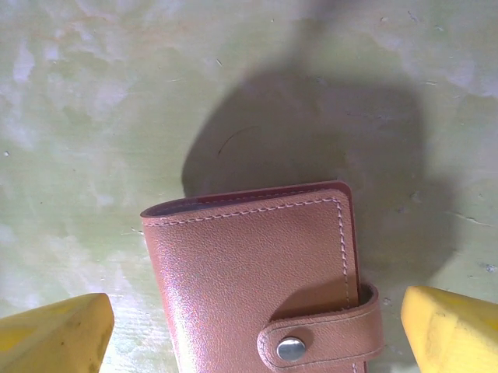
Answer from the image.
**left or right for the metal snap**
right

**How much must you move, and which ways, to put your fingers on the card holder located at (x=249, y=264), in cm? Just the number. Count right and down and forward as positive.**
(-0.2, -0.8, +1.0)

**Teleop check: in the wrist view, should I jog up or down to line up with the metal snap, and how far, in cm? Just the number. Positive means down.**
+1.8

